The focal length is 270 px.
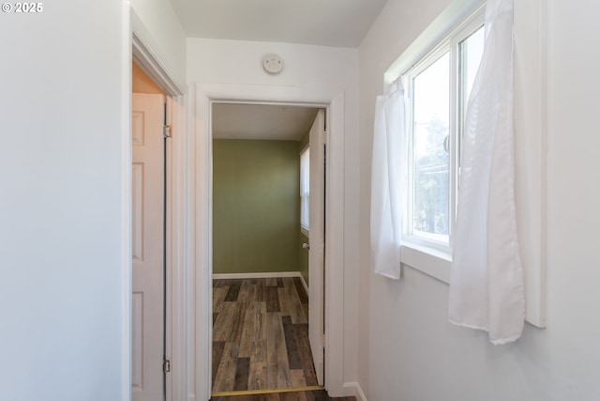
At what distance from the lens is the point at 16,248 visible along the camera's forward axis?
56 cm

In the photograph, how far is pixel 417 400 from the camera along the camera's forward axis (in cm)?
118

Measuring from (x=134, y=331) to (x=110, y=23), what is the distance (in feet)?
5.24

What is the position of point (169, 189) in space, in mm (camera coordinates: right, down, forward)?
(-798, -69, 1648)

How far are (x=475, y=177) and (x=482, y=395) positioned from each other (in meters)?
0.67

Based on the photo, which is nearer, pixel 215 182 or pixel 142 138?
pixel 142 138

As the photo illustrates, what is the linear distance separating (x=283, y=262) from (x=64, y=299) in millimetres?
4090

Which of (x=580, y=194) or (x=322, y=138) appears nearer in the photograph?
(x=580, y=194)

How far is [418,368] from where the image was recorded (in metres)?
1.17

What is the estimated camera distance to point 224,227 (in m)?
4.60

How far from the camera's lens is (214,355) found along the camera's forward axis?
2363 mm

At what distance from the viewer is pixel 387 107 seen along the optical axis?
1.36 meters

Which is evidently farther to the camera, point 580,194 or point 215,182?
point 215,182

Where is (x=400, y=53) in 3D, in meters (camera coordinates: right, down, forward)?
(0.48, -0.70, 1.30)

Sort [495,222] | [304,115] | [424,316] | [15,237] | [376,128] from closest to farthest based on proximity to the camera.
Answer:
[15,237]
[495,222]
[424,316]
[376,128]
[304,115]

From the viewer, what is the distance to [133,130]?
162 cm

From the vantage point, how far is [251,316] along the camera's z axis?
315 centimetres

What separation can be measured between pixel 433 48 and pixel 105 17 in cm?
125

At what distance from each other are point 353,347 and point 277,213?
9.80ft

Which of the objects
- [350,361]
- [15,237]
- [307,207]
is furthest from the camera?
[307,207]

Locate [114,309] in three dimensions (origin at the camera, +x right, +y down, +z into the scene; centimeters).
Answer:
(-63, 37, 92)

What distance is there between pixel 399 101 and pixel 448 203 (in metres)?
0.55

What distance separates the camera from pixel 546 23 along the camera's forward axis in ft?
2.06
